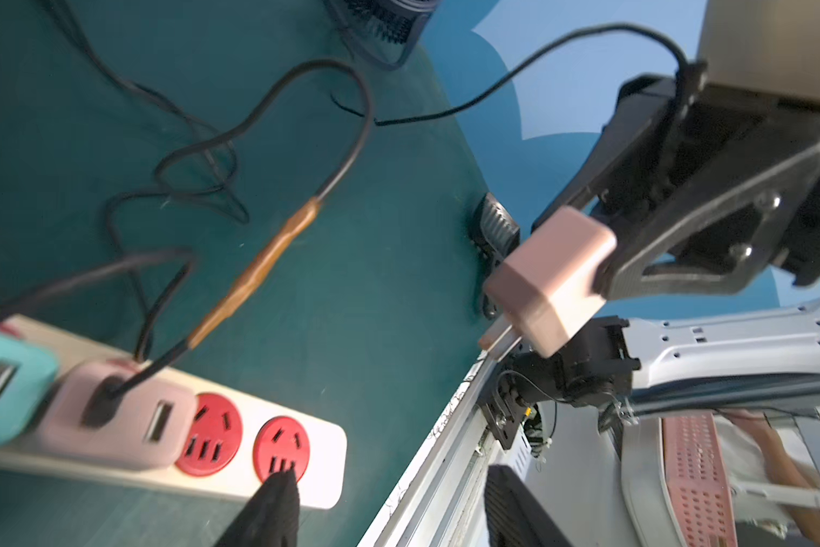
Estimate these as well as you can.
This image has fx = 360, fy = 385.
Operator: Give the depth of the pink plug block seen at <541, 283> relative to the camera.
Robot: 12.2 cm
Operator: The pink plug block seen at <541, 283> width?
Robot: 4.4 cm
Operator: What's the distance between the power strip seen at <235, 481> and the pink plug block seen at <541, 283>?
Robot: 16.7 cm
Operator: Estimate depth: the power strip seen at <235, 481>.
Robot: 17.8 cm
